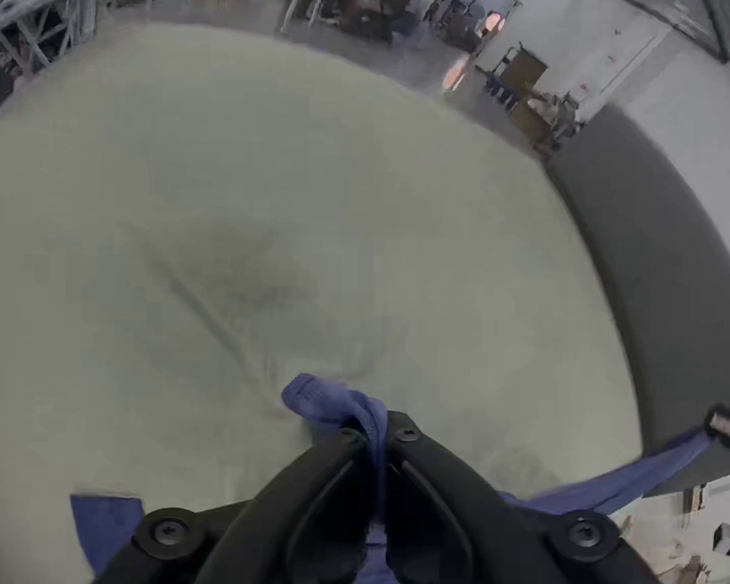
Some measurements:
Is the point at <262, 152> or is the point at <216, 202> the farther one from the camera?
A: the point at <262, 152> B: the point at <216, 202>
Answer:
A
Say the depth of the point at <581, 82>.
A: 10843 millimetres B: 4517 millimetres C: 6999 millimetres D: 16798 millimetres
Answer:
B
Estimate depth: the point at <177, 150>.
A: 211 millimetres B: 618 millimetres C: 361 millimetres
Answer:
C
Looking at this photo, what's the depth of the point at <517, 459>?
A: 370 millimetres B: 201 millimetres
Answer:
A
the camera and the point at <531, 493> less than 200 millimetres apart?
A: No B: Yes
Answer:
A
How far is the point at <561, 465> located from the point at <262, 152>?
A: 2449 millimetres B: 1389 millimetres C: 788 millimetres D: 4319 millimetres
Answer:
C
